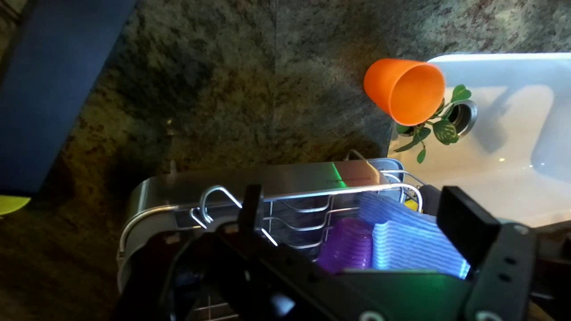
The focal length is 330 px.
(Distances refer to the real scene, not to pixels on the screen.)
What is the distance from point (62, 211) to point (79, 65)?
1.093 ft

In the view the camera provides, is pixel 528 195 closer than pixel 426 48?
No

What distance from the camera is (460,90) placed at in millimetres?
606

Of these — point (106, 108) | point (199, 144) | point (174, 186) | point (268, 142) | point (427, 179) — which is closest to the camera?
point (174, 186)

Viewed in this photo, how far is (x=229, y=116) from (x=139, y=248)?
196 mm

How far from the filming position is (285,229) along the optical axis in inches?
18.28

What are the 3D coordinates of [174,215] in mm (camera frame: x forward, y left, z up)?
(316, 109, -52)

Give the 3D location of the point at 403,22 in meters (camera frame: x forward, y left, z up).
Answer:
(0.428, -0.150, 0.181)

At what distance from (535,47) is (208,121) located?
0.512 metres

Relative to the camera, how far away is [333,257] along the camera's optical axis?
452 mm

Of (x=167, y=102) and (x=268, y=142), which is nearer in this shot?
(x=167, y=102)

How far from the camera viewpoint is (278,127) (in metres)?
0.443

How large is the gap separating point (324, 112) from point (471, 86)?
20.78 inches

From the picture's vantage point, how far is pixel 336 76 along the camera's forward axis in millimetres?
435

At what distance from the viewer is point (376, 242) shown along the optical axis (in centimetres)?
43.7

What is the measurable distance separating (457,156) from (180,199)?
78.6 cm

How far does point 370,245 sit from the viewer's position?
442mm

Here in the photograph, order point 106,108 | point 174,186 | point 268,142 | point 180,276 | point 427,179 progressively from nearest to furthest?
point 180,276 → point 174,186 → point 106,108 → point 268,142 → point 427,179

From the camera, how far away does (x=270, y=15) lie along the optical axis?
37.7cm

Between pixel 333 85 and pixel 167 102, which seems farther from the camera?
pixel 333 85

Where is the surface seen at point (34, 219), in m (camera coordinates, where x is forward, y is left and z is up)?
(0.403, 0.312, -0.071)

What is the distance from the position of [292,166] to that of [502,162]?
2.656 ft

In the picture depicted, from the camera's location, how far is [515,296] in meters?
0.076
